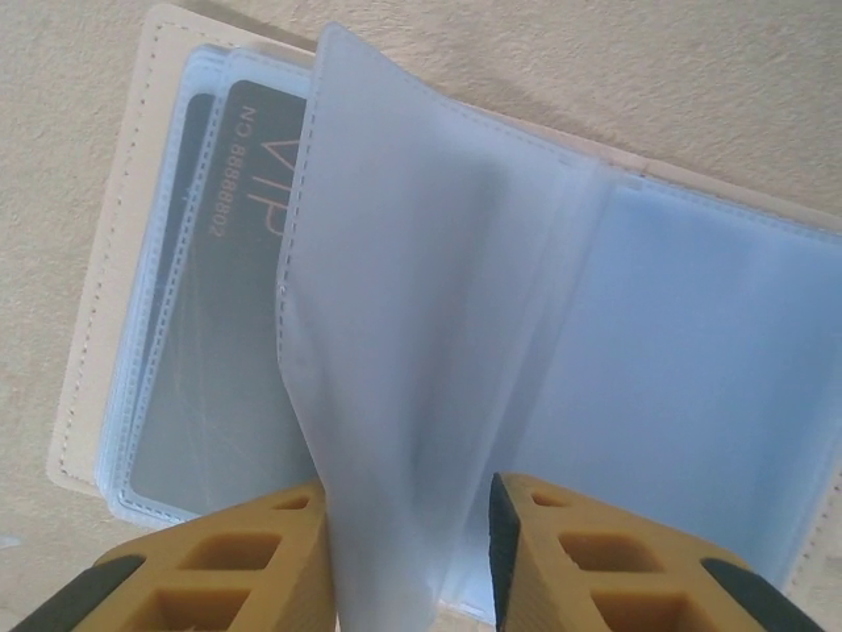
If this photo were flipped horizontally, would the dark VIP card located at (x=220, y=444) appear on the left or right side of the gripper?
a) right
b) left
a
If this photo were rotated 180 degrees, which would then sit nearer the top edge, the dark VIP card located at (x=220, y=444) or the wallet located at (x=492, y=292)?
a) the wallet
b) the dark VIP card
b
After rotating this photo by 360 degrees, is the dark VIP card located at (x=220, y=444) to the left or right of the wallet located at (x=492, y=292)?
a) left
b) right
a
